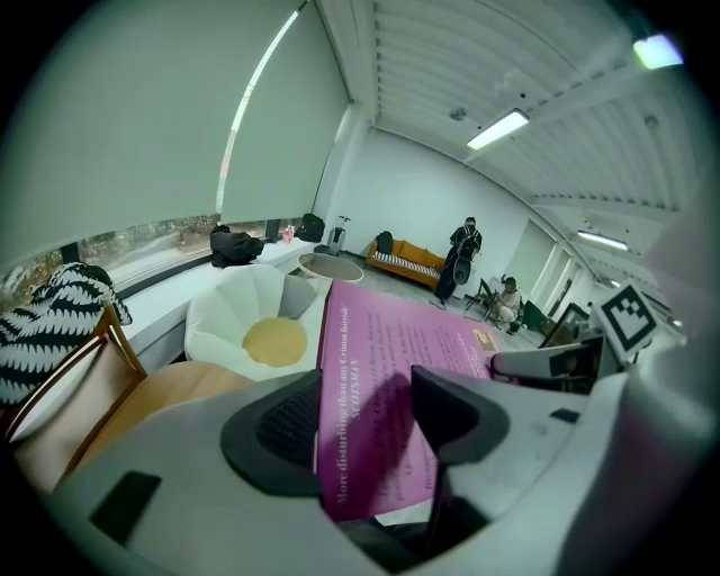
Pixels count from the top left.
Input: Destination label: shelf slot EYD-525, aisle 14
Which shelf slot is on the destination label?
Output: EYD-525
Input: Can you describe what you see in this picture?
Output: A gripper holds a book in a bright lounge-like room with chairs, a sofa, large windows with blinds and a couple of people in the background.
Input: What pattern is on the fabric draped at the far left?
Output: It has a jagged black and white zigzag-like pattern.
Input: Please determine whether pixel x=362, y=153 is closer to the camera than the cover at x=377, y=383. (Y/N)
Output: N
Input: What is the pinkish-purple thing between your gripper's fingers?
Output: It is a book with printed text on its cover.
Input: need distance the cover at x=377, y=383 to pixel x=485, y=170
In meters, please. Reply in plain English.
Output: 4.29 m
